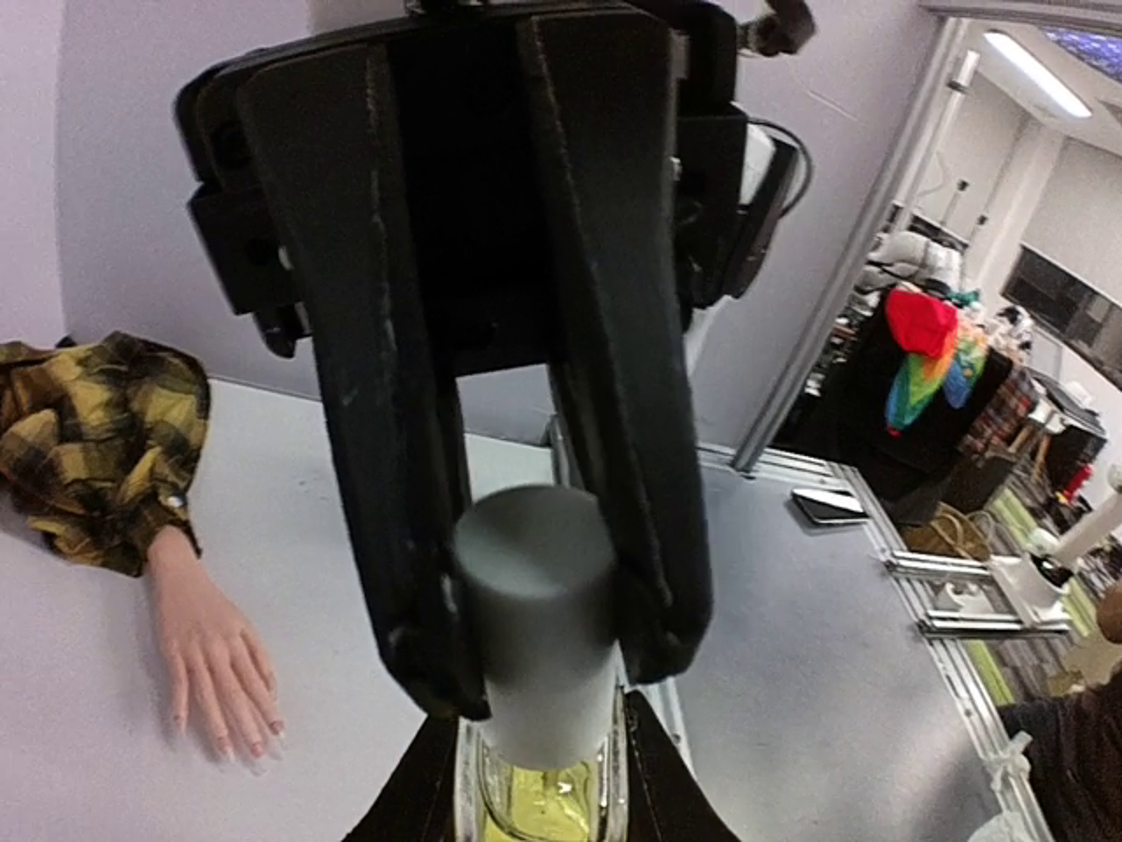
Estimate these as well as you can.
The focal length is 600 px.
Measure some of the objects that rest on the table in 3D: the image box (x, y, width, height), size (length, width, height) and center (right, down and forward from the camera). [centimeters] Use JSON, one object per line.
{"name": "mannequin hand", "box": [147, 528, 137, 232], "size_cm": [20.6, 8.9, 4.7], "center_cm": [-28.7, 18.3, 41.1]}

